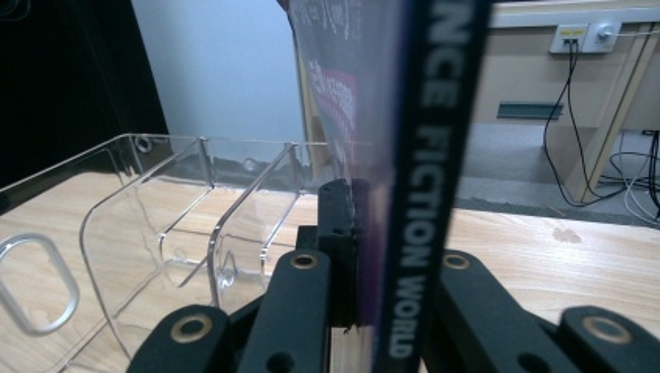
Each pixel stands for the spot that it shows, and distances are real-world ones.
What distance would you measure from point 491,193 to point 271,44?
3.628ft

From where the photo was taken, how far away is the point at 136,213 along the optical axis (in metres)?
0.26

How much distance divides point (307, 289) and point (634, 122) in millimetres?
1536

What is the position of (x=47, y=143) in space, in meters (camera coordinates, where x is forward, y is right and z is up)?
(1.277, -1.072, 0.161)

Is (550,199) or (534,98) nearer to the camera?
(534,98)

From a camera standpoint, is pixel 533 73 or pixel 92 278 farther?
pixel 533 73

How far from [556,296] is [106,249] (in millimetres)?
348

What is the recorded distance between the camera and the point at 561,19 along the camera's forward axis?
3.464 feet

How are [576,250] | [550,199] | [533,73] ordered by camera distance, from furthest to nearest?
1. [550,199]
2. [533,73]
3. [576,250]

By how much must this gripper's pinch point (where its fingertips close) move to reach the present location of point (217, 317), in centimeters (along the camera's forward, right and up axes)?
(-5.4, -2.8, -1.6)

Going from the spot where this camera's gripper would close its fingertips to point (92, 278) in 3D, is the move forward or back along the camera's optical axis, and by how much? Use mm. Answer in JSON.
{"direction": "forward", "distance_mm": 80}

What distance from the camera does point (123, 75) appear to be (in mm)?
1393

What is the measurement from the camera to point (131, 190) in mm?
252

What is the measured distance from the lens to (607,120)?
1171mm

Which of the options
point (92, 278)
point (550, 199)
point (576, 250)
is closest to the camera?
point (92, 278)

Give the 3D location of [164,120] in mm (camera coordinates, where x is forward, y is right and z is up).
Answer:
(1528, -749, 298)

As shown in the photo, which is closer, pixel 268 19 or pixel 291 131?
pixel 268 19

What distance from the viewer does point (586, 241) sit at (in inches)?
13.39

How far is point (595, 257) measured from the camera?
32.2 centimetres

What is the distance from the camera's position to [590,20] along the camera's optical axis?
103.7cm

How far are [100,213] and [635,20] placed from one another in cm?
143.1

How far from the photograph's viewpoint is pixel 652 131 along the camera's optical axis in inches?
49.18

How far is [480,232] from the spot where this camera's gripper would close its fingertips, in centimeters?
29.6

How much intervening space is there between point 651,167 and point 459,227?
1.50 m

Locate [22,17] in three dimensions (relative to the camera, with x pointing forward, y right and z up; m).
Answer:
(1.135, -1.031, 0.567)

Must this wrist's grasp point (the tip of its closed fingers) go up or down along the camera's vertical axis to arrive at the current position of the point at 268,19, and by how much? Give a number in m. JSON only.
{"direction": "up", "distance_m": 0.644}

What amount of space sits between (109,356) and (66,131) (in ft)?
4.62
